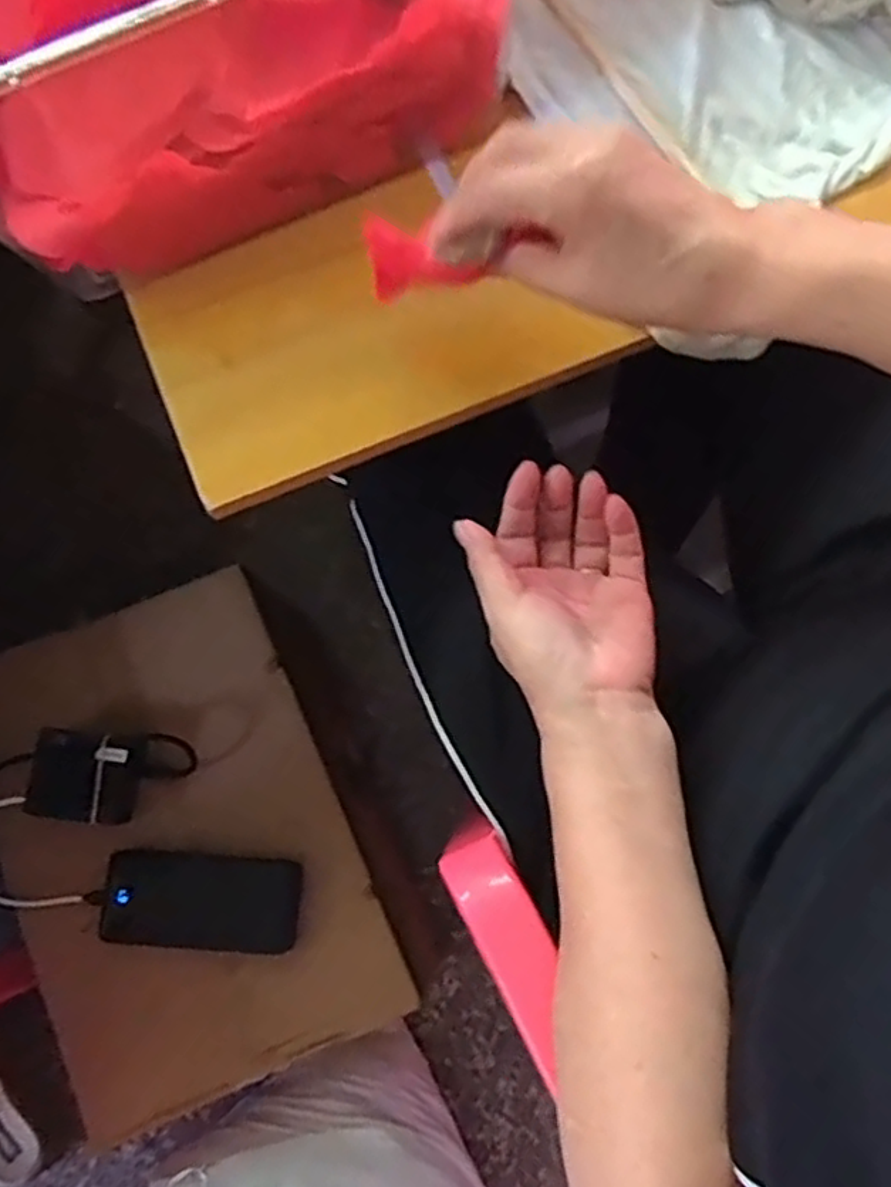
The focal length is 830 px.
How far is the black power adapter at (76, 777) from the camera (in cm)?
68.7
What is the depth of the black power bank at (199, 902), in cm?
68.3
